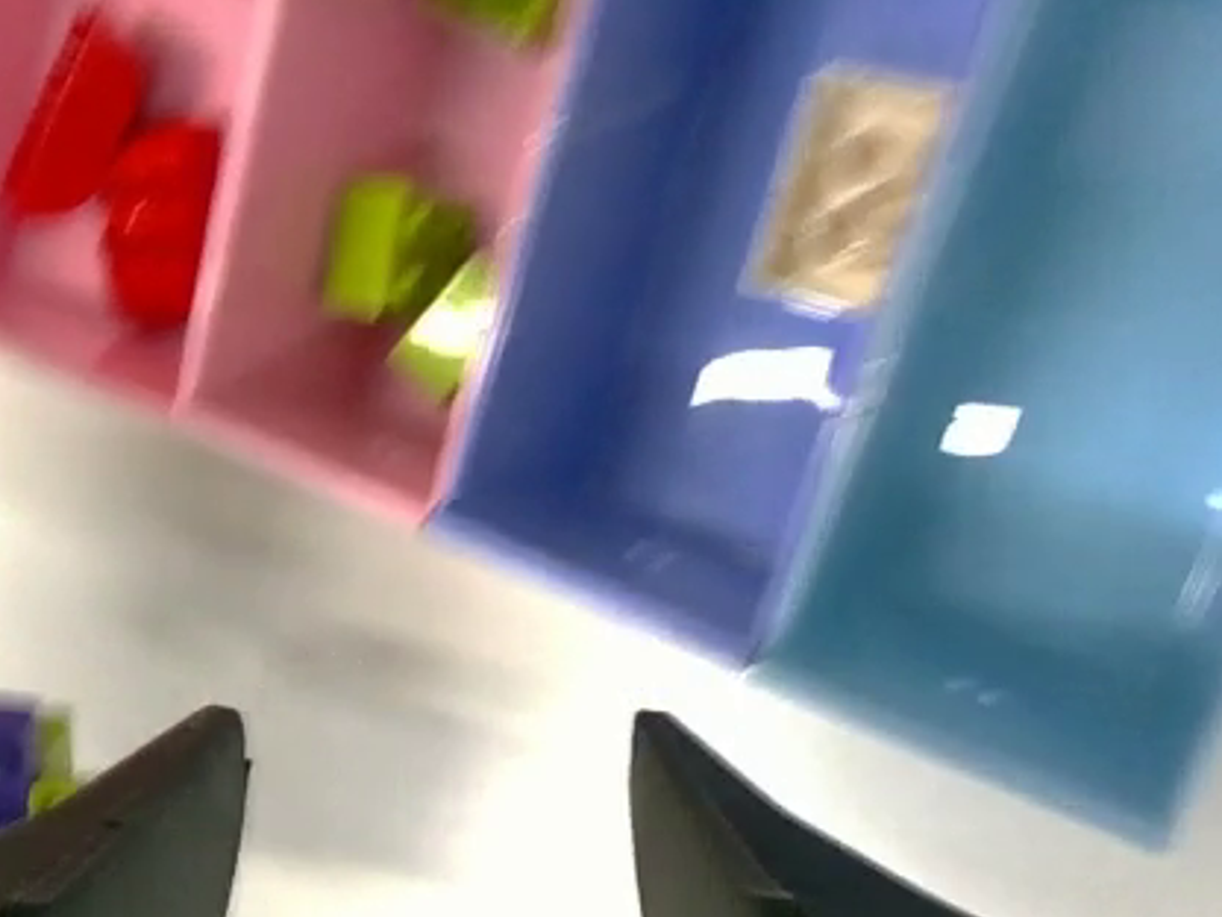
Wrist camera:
To bring the red lego at pixel 89,101 to the blue bin at pixel 1135,336, should the robot move it toward the left or the right side of the image?

right

Is the blue bin at pixel 1135,336 down or up from the red lego at pixel 89,101 as it appears in the image?

down

